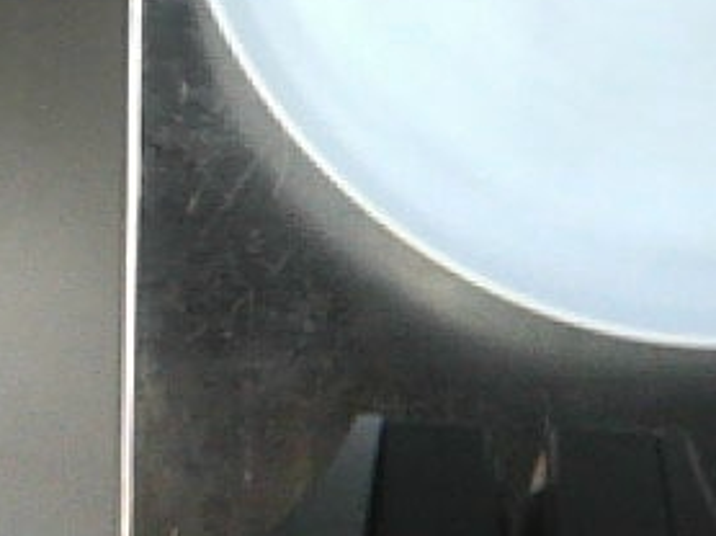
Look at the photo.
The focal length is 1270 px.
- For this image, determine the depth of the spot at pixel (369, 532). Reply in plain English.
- In this image, the depth of the spot at pixel (369, 532) is roughly 3.8 inches.
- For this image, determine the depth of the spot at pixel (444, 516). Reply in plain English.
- In this image, the depth of the spot at pixel (444, 516) is roughly 3.9 inches.
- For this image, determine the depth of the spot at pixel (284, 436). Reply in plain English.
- In this image, the depth of the spot at pixel (284, 436) is roughly 8.5 inches.
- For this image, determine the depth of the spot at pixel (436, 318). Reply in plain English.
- In this image, the depth of the spot at pixel (436, 318) is roughly 8.6 inches.
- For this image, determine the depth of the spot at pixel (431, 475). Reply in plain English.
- In this image, the depth of the spot at pixel (431, 475) is roughly 4.1 inches.
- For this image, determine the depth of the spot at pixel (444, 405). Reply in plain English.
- In this image, the depth of the spot at pixel (444, 405) is roughly 8.6 inches.
